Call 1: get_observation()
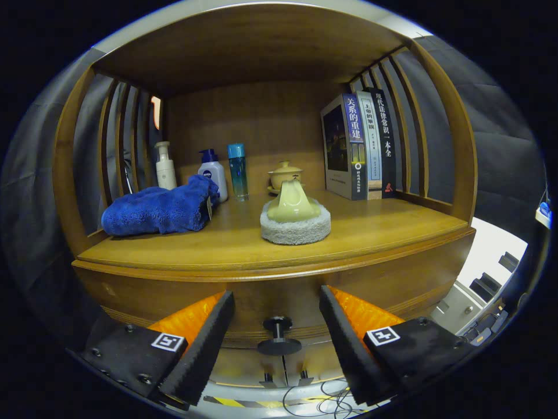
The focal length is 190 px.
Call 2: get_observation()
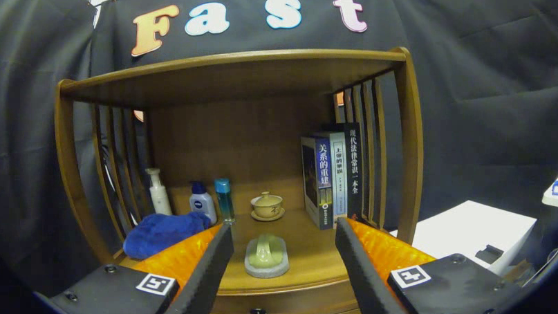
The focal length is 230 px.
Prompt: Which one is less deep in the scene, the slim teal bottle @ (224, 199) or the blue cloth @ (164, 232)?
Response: The blue cloth

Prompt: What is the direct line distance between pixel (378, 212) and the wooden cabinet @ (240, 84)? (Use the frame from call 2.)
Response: Around 0.405 m

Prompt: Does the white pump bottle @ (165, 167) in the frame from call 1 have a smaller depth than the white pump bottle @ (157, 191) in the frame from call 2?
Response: Yes

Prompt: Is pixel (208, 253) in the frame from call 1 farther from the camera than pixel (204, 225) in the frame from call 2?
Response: No

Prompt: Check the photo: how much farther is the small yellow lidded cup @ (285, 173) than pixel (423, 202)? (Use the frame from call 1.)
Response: Around 0.144 m

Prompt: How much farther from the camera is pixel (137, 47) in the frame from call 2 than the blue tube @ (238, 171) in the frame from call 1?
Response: 0.494 m

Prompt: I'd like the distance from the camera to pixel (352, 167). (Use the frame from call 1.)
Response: Around 0.334 m

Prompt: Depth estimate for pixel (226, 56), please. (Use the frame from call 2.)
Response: Around 0.265 m

